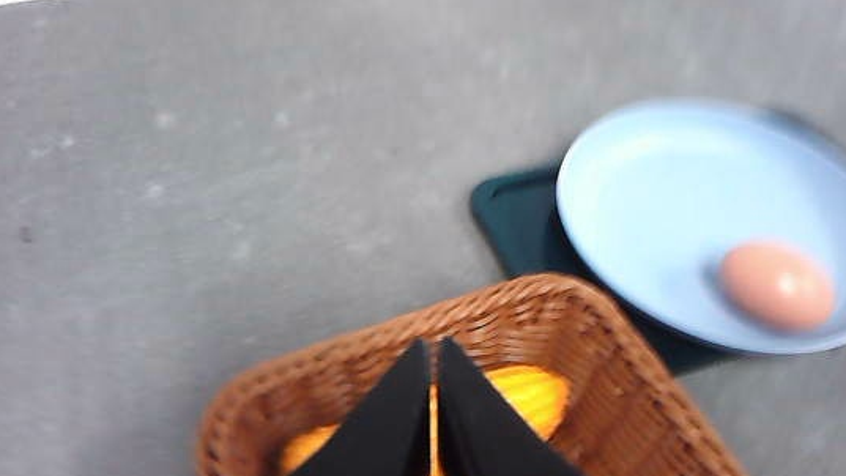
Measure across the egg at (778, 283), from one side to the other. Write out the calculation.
Physical size ~ 4.6 cm
Edges: (758, 317), (798, 251)
Apparent size = sqrt((798 - 758)**2 + (317 - 251)**2) = 77 px
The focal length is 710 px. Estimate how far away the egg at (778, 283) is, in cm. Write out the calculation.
Distance from the camera = focal length * physical size / apparent size = 710 * 4.6 / 77 = 42.4 cm
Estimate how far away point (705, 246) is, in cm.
45.8
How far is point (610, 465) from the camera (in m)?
0.33
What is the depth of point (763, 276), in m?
0.41
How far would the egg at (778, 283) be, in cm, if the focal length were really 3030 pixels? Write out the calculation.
Distance from the camera = focal length * physical size / apparent size = 3030 * 4.6 / 77 = 181.0 cm
